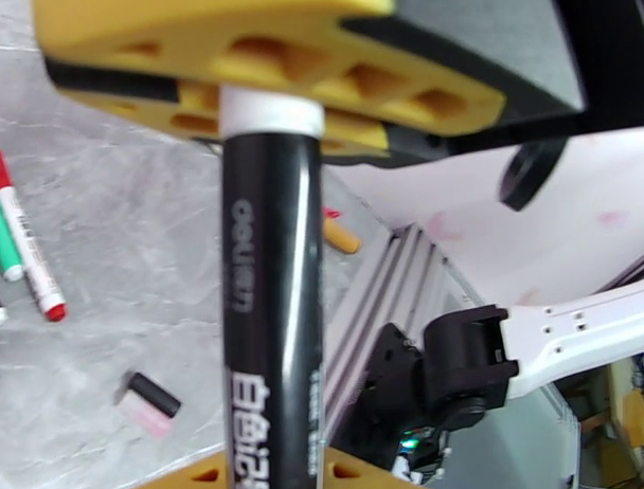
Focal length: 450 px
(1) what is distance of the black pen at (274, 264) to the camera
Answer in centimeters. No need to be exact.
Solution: 5 cm
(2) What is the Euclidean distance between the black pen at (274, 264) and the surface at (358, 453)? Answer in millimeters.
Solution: 355 mm
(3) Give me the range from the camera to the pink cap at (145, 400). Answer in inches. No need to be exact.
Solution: 10 in
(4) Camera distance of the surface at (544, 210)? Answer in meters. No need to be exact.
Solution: 0.58 m
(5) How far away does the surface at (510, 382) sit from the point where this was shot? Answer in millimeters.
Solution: 286 mm
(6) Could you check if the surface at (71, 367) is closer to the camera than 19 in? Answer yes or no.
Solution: yes
